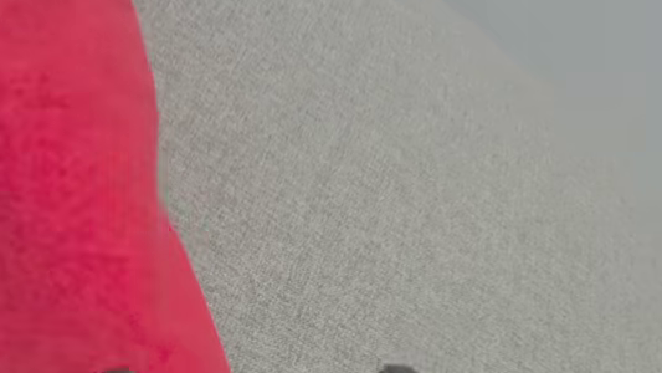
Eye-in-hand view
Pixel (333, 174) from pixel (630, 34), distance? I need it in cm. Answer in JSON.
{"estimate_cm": 48.5}
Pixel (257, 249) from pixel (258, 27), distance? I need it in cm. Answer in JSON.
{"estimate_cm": 9.4}
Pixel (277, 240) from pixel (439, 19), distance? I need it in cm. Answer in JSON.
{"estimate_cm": 19.1}
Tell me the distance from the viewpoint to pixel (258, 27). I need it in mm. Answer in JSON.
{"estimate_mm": 238}
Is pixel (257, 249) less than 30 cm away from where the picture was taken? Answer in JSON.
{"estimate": true}
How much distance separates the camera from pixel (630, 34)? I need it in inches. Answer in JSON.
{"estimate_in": 24.0}
